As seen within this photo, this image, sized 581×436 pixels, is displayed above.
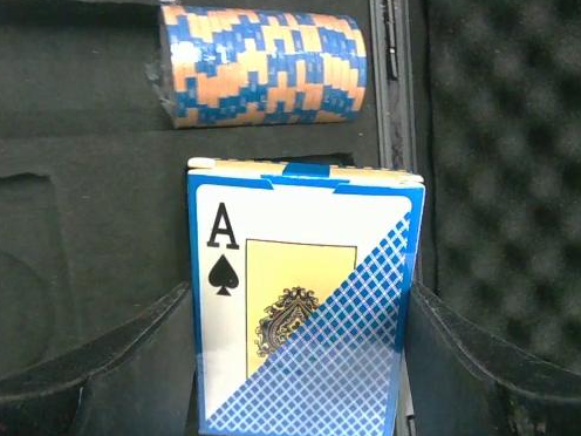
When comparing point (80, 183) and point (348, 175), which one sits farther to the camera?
point (80, 183)

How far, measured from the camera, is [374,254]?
127 millimetres

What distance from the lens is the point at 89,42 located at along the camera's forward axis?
16.8 centimetres

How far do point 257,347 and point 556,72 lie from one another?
0.151 metres

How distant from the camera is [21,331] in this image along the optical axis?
16.8cm

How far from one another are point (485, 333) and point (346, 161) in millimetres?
105

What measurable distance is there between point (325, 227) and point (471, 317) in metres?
0.108

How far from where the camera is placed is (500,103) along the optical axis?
181mm

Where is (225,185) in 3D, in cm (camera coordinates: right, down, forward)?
(-1.7, -0.9, 12.5)

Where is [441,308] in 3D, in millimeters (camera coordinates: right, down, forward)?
(37, 23, 111)

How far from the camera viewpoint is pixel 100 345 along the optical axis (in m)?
0.096

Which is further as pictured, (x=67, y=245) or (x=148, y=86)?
(x=148, y=86)

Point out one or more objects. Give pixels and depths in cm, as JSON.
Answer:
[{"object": "blue-orange chips", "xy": [261, 65], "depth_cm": 15.1}, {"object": "blue deck", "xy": [296, 301], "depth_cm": 13.3}]

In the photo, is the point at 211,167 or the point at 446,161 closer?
the point at 211,167

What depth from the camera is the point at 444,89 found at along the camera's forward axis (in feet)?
0.618

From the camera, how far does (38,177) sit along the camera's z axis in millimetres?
153

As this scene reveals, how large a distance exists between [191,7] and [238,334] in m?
0.105

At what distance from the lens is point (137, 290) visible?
16.1 cm
